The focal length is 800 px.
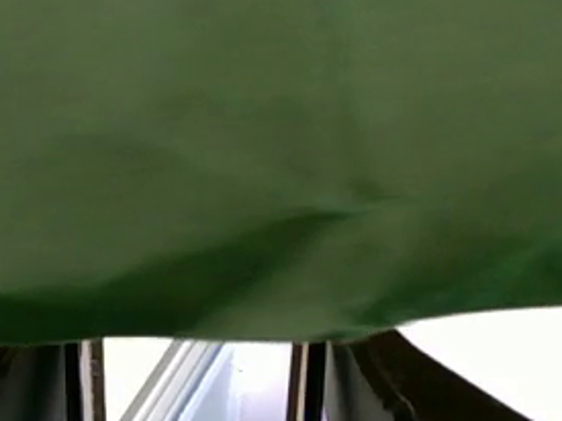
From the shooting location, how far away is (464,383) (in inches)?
4.01

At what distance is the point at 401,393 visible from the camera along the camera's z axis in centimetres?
9.6

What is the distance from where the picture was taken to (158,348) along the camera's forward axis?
50.8 centimetres

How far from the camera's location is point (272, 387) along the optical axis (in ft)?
2.48

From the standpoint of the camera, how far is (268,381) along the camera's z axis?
2.466ft

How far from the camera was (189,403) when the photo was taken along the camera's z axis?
589 mm

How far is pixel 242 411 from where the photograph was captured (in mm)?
776

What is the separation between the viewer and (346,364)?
10.9 centimetres
